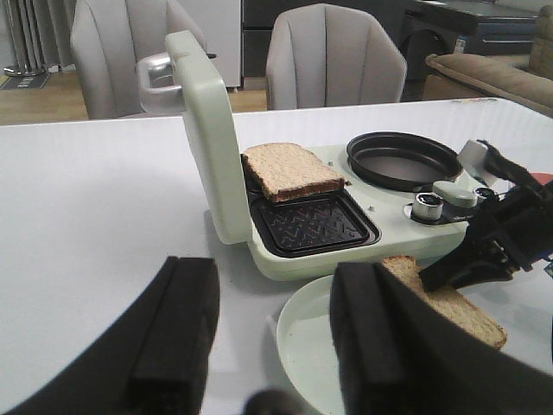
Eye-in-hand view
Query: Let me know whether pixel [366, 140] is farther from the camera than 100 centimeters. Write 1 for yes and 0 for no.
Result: 0
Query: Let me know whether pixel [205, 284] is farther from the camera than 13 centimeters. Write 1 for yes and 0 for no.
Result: 0
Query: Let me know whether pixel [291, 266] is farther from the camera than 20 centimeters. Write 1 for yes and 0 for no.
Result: 1
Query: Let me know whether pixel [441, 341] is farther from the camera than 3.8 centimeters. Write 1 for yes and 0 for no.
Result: 1
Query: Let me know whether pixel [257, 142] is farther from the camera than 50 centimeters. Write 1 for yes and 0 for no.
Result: 1
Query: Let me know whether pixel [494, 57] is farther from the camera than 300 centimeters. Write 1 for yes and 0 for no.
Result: 0
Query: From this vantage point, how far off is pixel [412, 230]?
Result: roughly 48.8 centimeters
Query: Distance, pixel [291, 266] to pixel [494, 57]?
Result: roughly 198.8 centimeters
